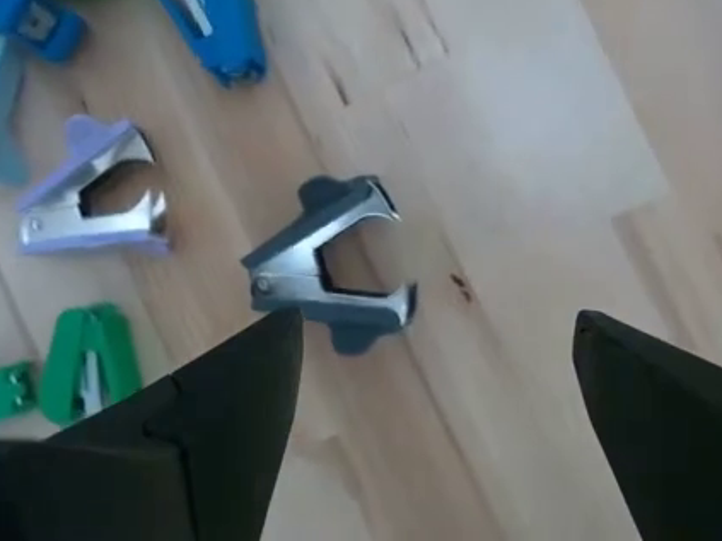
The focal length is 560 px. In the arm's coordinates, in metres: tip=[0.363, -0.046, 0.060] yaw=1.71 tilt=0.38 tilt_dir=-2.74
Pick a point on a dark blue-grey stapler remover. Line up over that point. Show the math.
Dark blue-grey stapler remover: pixel (292, 263)
Going straight down, the gripper lands at: (445, 296)
Error right in the picture ≈ -0.046 m
Error up in the picture ≈ 0.011 m
Picture right, in the arm's axes = (cos(yaw), sin(yaw)) = (cos(1.71), sin(1.71)) = (-0.139, 0.990)
Picture up, in the arm's axes = (-sin(yaw), cos(yaw)) = (-0.990, -0.139)
Move = error right × picture right + error up × picture up = -0.046 × (-0.139, 0.990) + 0.011 × (-0.990, -0.139) = (-0.004, -0.047) m
Goal = tip + move = (0.363, -0.046) + (-0.004, -0.047) = (0.359, -0.093) m
Distance to move = √((-0.004)² + (-0.047)²) = 0.047 m
Lined up already (within 0.02 m)? 0.047 ≥ 0.02, so no
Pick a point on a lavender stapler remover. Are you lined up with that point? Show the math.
Lavender stapler remover: pixel (72, 226)
Going straight down, the gripper lands at: (445, 296)
Error right in the picture ≈ -0.119 m
Error up in the picture ≈ 0.023 m
Picture right, in the arm's axes = (cos(yaw), sin(yaw)) = (cos(1.71), sin(1.71)) = (-0.139, 0.990)
Picture up, in the arm's axes = (-sin(yaw), cos(yaw)) = (-0.990, -0.139)
Move = error right × picture right + error up × picture up = -0.119 × (-0.139, 0.990) + 0.023 × (-0.990, -0.139) = (-0.006, -0.121) m
Goal = tip + move = (0.363, -0.046) + (-0.006, -0.121) = (0.357, -0.167) m
Distance to move = √((-0.006)² + (-0.121)²) = 0.121 m
Lined up (within 0.02 m)? 0.121 ≥ 0.02, so no
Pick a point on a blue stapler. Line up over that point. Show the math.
Blue stapler: pixel (219, 5)
Going straight down, the gripper lands at: (445, 296)
Error right in the picture ≈ -0.069 m
Error up in the picture ≈ 0.090 m
Picture right, in the arm's axes = (cos(yaw), sin(yaw)) = (cos(1.71), sin(1.71)) = (-0.139, 0.990)
Picture up, in the arm's axes = (-sin(yaw), cos(yaw)) = (-0.990, -0.139)
Move = error right × picture right + error up × picture up = -0.069 × (-0.139, 0.990) + 0.090 × (-0.990, -0.139) = (-0.080, -0.081) m
Goal = tip + move = (0.363, -0.046) + (-0.080, -0.081) = (0.283, -0.127) m
Distance to move = √((-0.080)² + (-0.081)²) = 0.114 m
Lined up already (within 0.02 m)? 0.114 ≥ 0.02, so no
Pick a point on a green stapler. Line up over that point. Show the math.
Green stapler: pixel (14, 383)
Going straight down, the gripper lands at: (445, 296)
Error right in the picture ≈ -0.143 m
Error up in the picture ≈ -0.029 m
Picture right, in the arm's axes = (cos(yaw), sin(yaw)) = (cos(1.71), sin(1.71)) = (-0.139, 0.990)
Picture up, in the arm's axes = (-sin(yaw), cos(yaw)) = (-0.990, -0.139)
Move = error right × picture right + error up × picture up = -0.143 × (-0.139, 0.990) + (-0.029) × (-0.990, -0.139) = (0.049, -0.138) m
Goal = tip + move = (0.363, -0.046) + (0.049, -0.138) = (0.412, -0.184) m
Distance to move = √(0.049² + (-0.138)²) = 0.146 m
Lined up already (within 0.02 m)? 0.146 ≥ 0.02, so no
